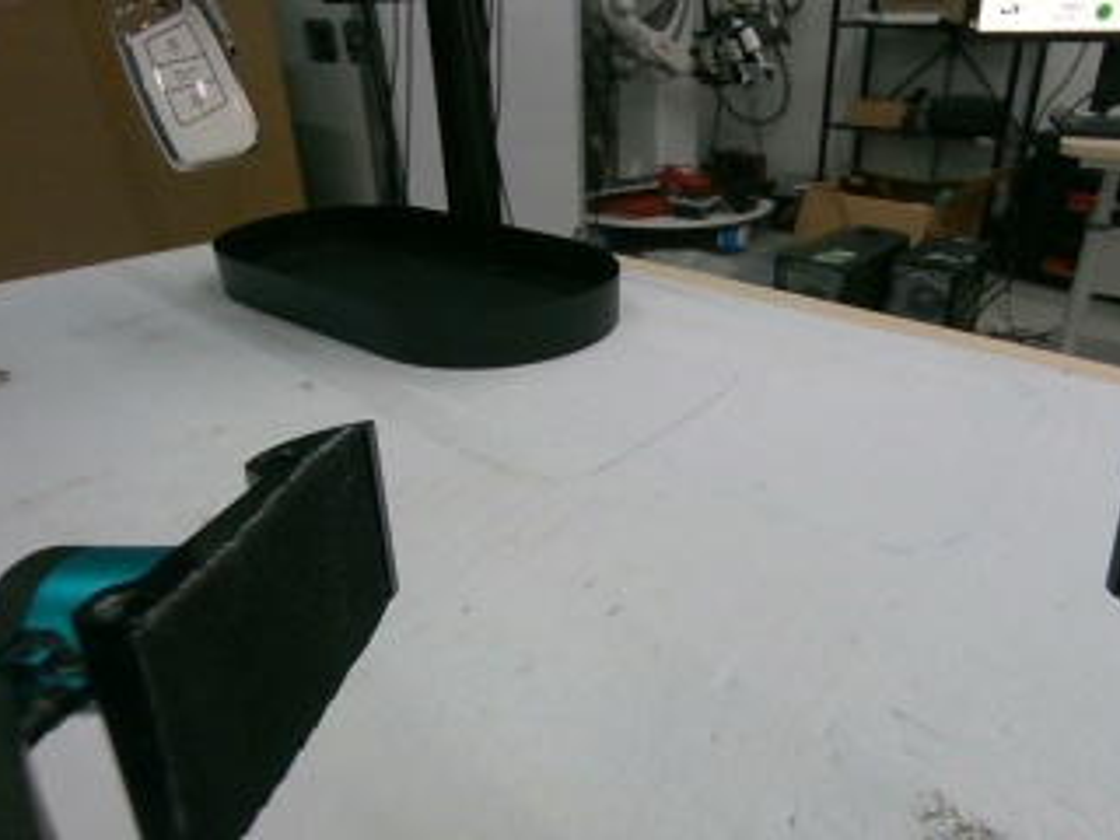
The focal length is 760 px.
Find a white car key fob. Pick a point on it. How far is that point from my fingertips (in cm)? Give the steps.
Where the fingertips would meet: pixel (727, 463), depth: about 11.2 cm
White car key fob: pixel (176, 50), depth: about 30.4 cm
Ahead = object depth - fingertip depth = 30.4 - 11.2 = 19.2 cm
Right of the fingertips: about -20.7 cm
Down from the fingertips: about -15.5 cm
Total distance = sqrt(ahead^2 + right^2 + down^2) = sqrt(19.2^2 + (-20.7)^2 + (-15.5)^2) = 32.2 cm
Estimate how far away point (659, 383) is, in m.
0.376
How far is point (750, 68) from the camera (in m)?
2.910
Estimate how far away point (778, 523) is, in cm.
27.1
